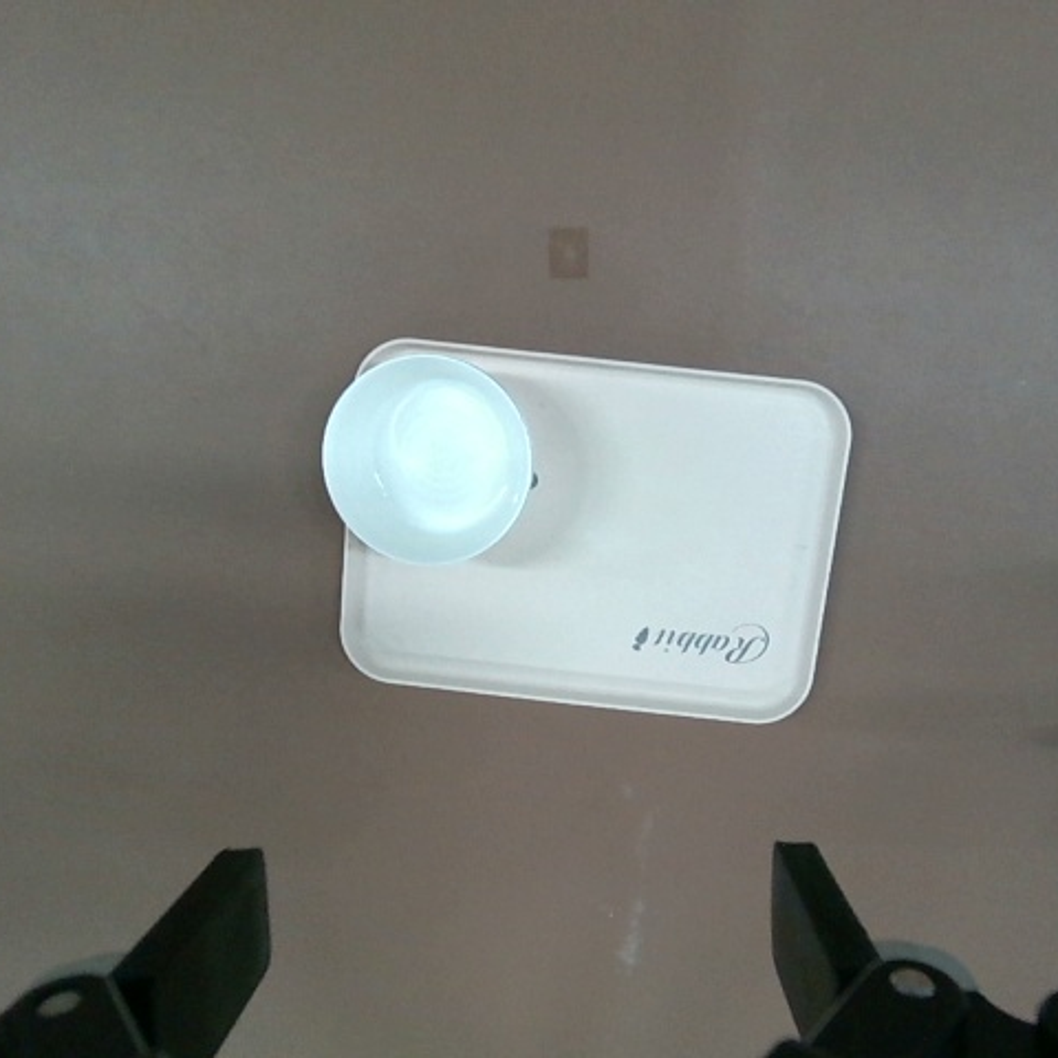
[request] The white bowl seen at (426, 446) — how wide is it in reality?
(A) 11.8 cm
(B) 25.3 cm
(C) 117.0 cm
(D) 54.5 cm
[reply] A
